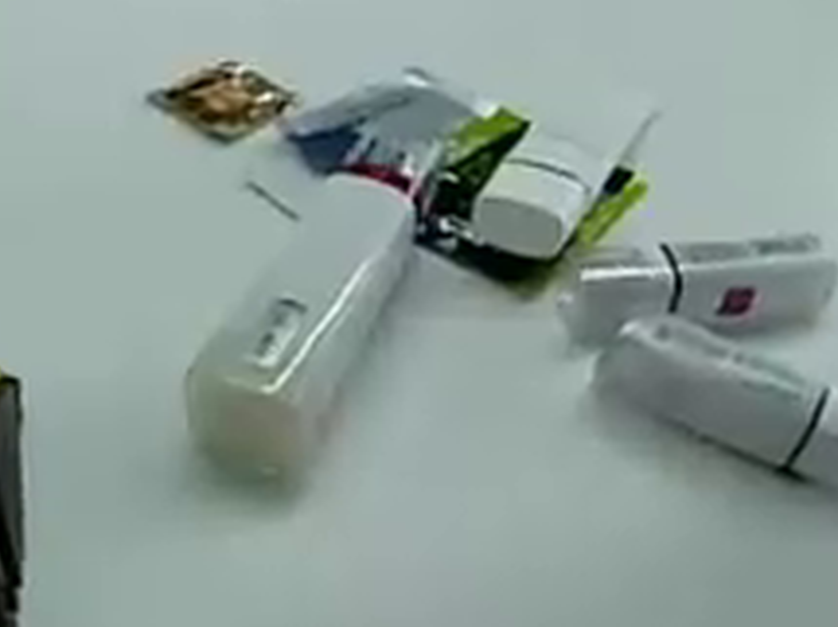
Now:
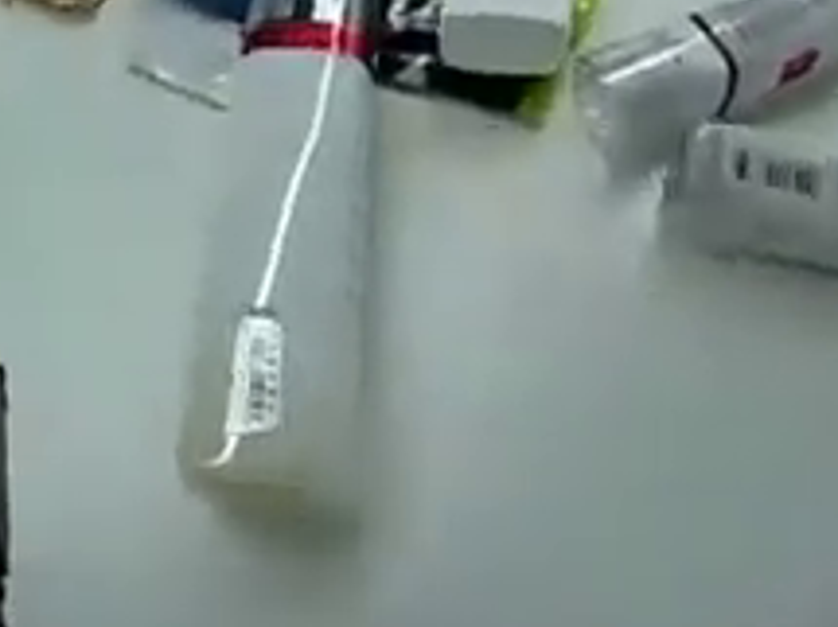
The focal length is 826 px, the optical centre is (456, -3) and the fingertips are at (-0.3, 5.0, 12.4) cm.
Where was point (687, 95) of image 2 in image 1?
[640, 295]
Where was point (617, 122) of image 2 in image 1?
[582, 305]
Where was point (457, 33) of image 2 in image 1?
[485, 212]
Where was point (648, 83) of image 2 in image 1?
[613, 283]
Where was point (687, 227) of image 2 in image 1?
[614, 381]
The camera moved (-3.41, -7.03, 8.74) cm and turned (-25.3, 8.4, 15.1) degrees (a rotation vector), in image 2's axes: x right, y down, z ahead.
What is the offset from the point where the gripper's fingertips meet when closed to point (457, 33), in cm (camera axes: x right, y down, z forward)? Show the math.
Same point in image 1: (485, 212)
Lens distortion: small
Corrected for the turn = (485, 212) rotated by (25.3, -8.4, -15.1) degrees = (370, -154)
Disparity in y = -154 − 33 = -187 px
Pixels from centre = -154 − (-3) = -151 px
Depth = (focal length × move down − pixels from centre × move ahead) ÷ disparity = (826 × (-7.03) − (-151) × 8.74) ÷ (-187) = (-5806.78 − (-1319.74)) ÷ (-187) = -4487.04 ÷ (-187) = 24.0 cm
Right of the camera = (x − centre x) × depth ÷ focal length = (457 − 456) × 24.0 ÷ 826 = 0.0 cm
Down from the camera = (y − centre y) × depth ÷ focal length = (33 − (-3)) × 24.0 ÷ 826 = 1.0 cm
From the fingertips = (right, down, depth) − fingertips = (0.0, 1.0, 24.0) − (-0.3, 5.0, 12.4) = (0.3, -4.0, 11.6) cm
Between the fingers? no
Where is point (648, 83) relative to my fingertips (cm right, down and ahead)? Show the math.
Same point in image 1: (613, 283)
Lens distortion: noticeable, but triangulation still works here
Corrected for the turn = (613, 283) rotated by (25.3, -8.4, -15.1) degrees = (504, -123)
Disparity in y = -123 − 83 = -206 px
Pixels from centre = -123 − (-3) = -120 px
Depth = (focal length × move down − pixels from centre × move ahead) ÷ disparity = (826 × (-7.03) − (-120) × 8.74) ÷ (-206) = (-5806.78 − (-1048.8)) ÷ (-206) = -4757.98 ÷ (-206) = 23.1 cm
Right of the camera ≈ 5.5 cm
Down from the camera ≈ 2.5 cm
From the fingertips = (right, down, depth) − fingertips = (5.5, 2.5, 23.1) − (-0.3, 5.0, 12.4) = (5.8, -2.5, 10.7) cm
Between the fingers? no
